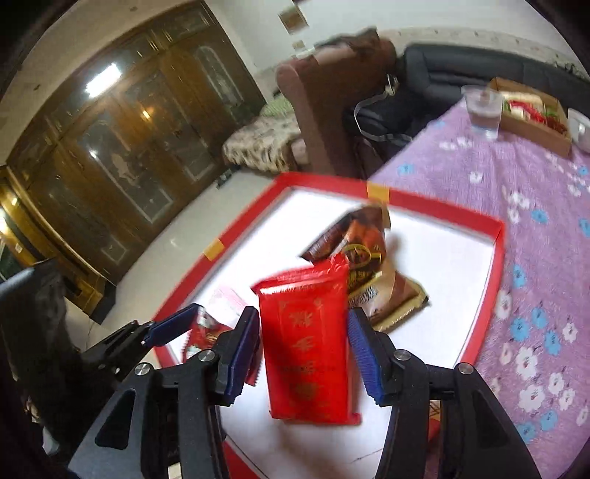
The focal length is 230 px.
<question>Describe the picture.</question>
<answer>A black gripper with blue pads is around a red packet above a red-rimmed white board holding brown packets, beside a purple floral tablecloth in a room with wooden doors and a sofa.</answer>
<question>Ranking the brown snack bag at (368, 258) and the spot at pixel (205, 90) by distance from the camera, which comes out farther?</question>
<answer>the spot at pixel (205, 90)</answer>
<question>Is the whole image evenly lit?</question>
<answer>No, the left side with the wooden doors is darker than the table area.</answer>
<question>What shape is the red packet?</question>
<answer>The red packet is roughly rectangular and taller than it is wide.</answer>
